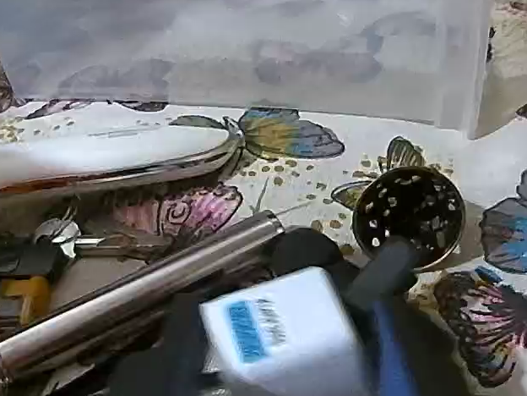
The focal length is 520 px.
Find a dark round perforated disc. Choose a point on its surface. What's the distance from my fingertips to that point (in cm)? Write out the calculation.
Where the fingertips would meet: pixel (289, 329), depth ~ 12.9 cm
Dark round perforated disc: pixel (409, 202), depth ~ 15.4 cm
Forward = object depth - fingertip depth = 15.4 - 12.9 = 2.5 cm
Right of the fingertips ~ 3.6 cm
Down from the fingertips ~ -3.1 cm
Total distance = sqrt(forward**2 + right**2 + down**2) = sqrt(2.5**2 + 3.6**2 + (-3.1)**2) = 5.4 cm
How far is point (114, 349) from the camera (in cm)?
14.5
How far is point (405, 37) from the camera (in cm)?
19.4
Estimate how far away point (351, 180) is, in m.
0.196
